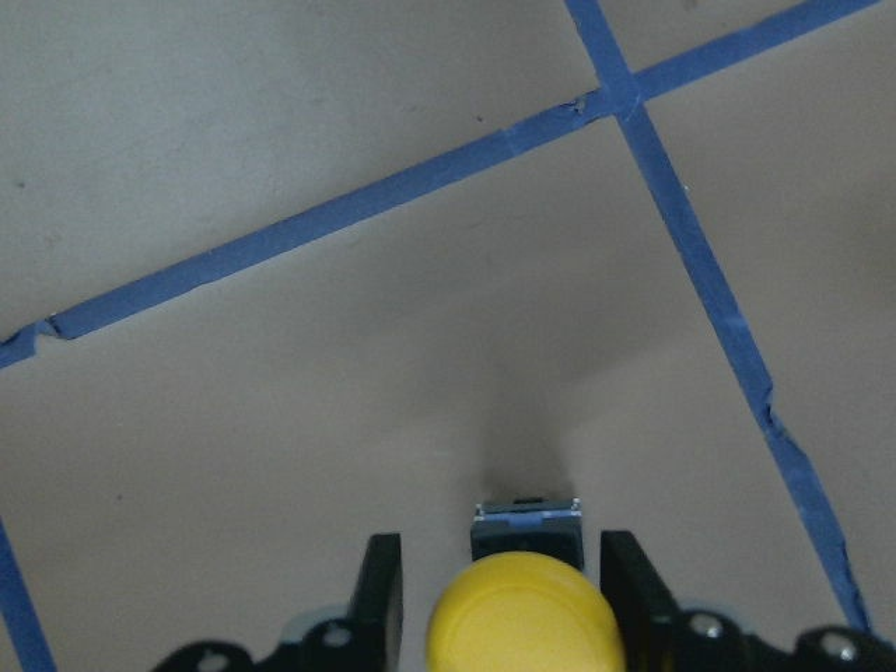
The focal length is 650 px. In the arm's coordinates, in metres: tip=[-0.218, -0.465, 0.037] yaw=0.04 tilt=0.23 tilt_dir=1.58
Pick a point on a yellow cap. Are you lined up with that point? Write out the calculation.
Yellow cap: pixel (525, 619)
Where the gripper would land: (499, 571)
Offset right in the image ≈ 0.003 m
Offset up in the image ≈ -0.001 m
Image right, in the arm's axes = (cos(yaw), sin(yaw)) = (cos(0.04), sin(0.04)) = (0.999, 0.040)
Image up, in the arm's axes = (-sin(yaw), cos(yaw)) = (-0.040, 0.999)
Move = offset right · image right + offset up · image up = 0.003 · (0.999, 0.040) + (-0.001) · (-0.040, 0.999) = (0.003, -0.001) m
Goal = tip + move = (-0.218, -0.465) + (0.003, -0.001) = (-0.215, -0.466) m
Length of the move = √(0.003² + (-0.001)²) = 0.003 m
Lined up (within 0.02 m)? 0.003 < 0.02, so yes
